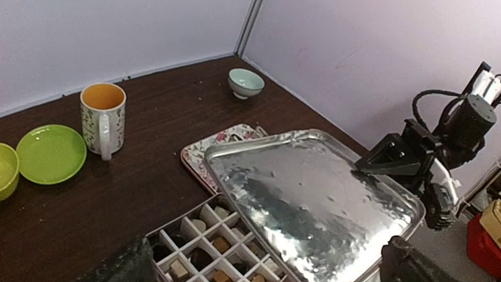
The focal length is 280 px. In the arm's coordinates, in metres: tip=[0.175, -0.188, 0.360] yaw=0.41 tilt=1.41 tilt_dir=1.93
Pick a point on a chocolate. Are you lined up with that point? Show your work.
Chocolate: at (197, 250)
Going straight down, the gripper lands: below the image
Error right in the image ≈ 0.002 m
Error up in the image ≈ 0.155 m
Image right, in the arm's axes = (cos(yaw), sin(yaw)) = (cos(0.41), sin(0.41)) = (0.917, 0.399)
Image up, in the arm's axes = (-sin(yaw), cos(yaw)) = (-0.399, 0.917)
Move = error right · image right + error up · image up = 0.002 · (0.917, 0.399) + 0.155 · (-0.399, 0.917) = (-0.060, 0.143) m
New position = tip + move = (0.175, -0.188) + (-0.060, 0.143) = (0.115, -0.045) m
Length of the move = √((-0.060)² + 0.143²) = 0.155 m
Lined up (within 0.02 m)? 0.155 ≥ 0.02, so no
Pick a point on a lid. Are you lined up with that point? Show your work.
Lid: at (312, 201)
Going straight down, the gripper lands: below the image
Error right in the image ≈ 0.076 m
Error up in the image ≈ 0.110 m
Image right, in the arm's axes = (cos(yaw), sin(yaw)) = (cos(0.41), sin(0.41)) = (0.917, 0.399)
Image up, in the arm's axes = (-sin(yaw), cos(yaw)) = (-0.399, 0.917)
Move = error right · image right + error up · image up = 0.076 · (0.917, 0.399) + 0.110 · (-0.399, 0.917) = (0.026, 0.131) m
New position = tip + move = (0.175, -0.188) + (0.026, 0.131) = (0.201, -0.057) m
Length of the move = √(0.026² + 0.131²) = 0.134 m
Lined up (within 0.02 m)? 0.134 ≥ 0.02, so no
